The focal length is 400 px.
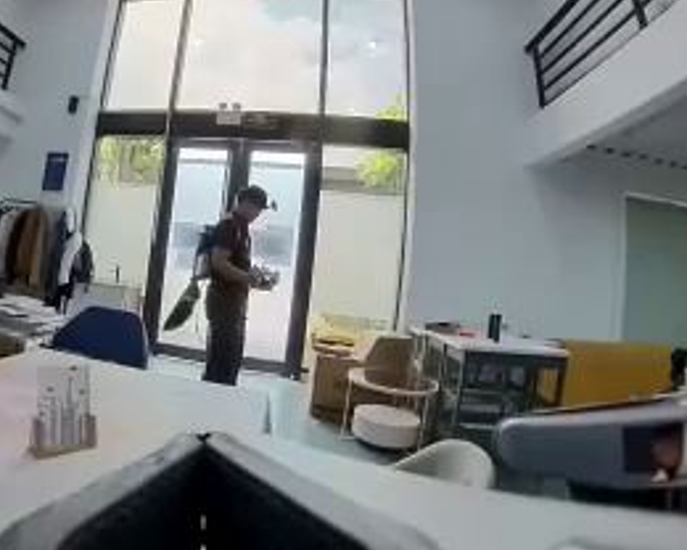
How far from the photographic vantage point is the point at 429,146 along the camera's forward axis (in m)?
4.00

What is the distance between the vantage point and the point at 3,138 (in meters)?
3.29

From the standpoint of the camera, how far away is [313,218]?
4059mm

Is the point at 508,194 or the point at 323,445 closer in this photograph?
the point at 323,445

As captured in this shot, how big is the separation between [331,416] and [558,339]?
7.995 ft

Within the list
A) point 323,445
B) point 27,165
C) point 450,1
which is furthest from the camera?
point 450,1

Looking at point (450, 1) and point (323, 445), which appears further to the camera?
point (450, 1)

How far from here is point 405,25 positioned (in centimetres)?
419.4

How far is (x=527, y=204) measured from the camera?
4.11 meters

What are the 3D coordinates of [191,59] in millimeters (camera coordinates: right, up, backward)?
(-1608, 2494, -3941)

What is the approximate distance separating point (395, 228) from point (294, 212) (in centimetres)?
103.8

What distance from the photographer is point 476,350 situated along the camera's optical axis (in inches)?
100.31

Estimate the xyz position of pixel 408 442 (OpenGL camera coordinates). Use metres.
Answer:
(0.459, -1.093, -2.648)

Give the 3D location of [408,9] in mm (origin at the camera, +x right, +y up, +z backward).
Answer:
(886, 2910, -4097)

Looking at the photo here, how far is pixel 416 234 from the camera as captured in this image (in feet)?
13.00

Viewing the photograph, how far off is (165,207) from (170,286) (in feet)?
2.86

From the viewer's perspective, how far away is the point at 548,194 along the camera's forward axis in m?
4.14

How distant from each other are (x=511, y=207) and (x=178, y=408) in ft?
13.06

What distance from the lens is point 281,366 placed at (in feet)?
13.21

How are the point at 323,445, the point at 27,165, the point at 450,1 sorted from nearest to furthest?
the point at 323,445, the point at 27,165, the point at 450,1

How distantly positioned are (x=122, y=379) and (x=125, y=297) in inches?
117.13

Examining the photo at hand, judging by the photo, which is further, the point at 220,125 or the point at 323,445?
the point at 220,125

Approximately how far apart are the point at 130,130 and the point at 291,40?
2108mm
